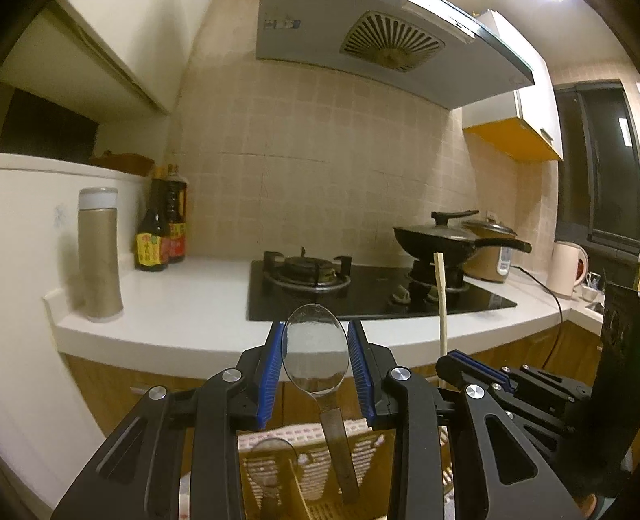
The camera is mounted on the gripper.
The camera sees the white counter at (188, 318) at a depth of 353 millimetres.
The distance from the camera to the metal spoon at (316, 349) is 120 millimetres.
In this image, the depth of the rice cooker at (493, 257) is roughly 847 millimetres.
Compared with the point at (423, 342), the lidded black wok at (444, 241) is farther from the lens by 251 millimetres.
